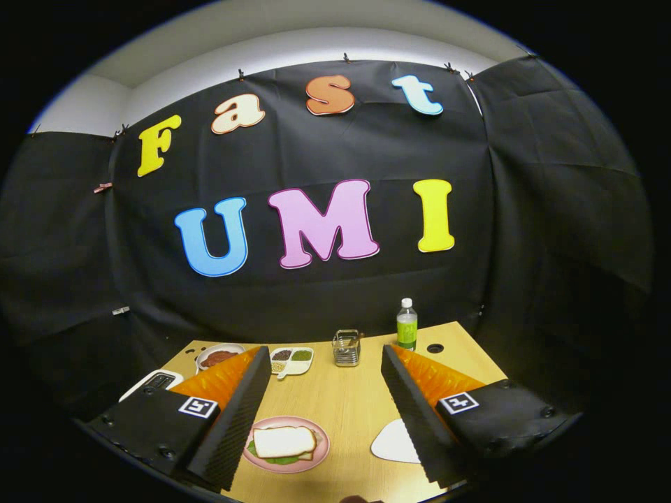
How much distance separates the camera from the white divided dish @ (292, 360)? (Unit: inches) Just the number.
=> 25.9
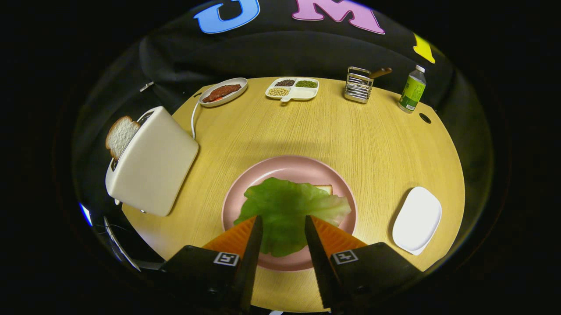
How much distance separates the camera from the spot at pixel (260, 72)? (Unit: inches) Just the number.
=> 20.1
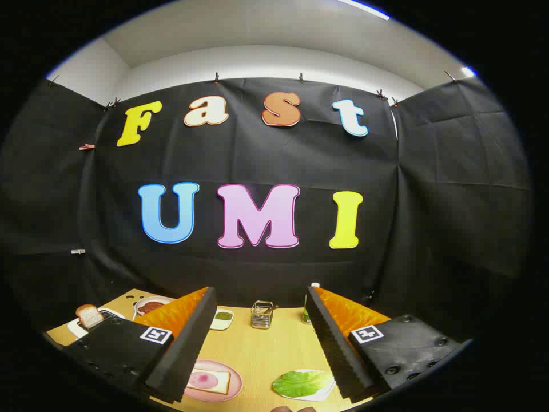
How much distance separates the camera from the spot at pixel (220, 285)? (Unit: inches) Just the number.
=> 30.5
